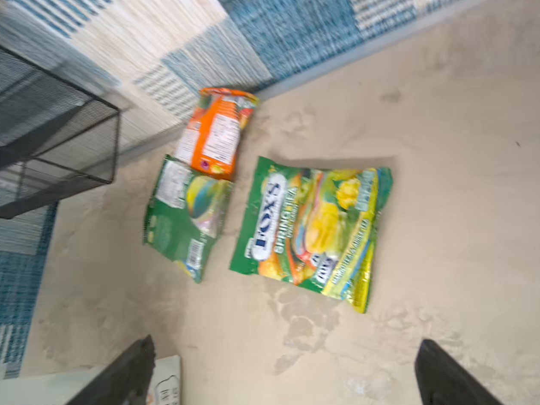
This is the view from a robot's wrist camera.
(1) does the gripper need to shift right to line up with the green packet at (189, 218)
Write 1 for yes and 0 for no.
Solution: 0
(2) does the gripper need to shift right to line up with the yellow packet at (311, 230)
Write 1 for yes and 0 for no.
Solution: 1
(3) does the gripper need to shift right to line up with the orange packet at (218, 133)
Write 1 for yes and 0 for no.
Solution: 0
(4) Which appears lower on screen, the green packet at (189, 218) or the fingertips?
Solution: In the picture, the fingertips appear lower than the green packet at (189, 218).
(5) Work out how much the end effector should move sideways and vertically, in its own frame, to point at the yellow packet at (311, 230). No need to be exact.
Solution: Go 3 centimeters to the right and 8 centimeters down.
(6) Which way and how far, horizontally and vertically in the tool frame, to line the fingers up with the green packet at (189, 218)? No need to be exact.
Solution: To line the gripper up with the green packet at (189, 218) in its own frame, it should move 13 centimeters to the left and 12 centimeters down.
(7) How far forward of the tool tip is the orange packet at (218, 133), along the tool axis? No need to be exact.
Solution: The orange packet at (218, 133) is 35 centimeters ahead.
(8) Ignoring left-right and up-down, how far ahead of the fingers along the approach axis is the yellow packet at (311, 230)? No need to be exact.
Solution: Approximately 19 centimeters.
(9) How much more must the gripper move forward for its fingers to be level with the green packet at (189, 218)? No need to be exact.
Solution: Looks like 28 centimeters.
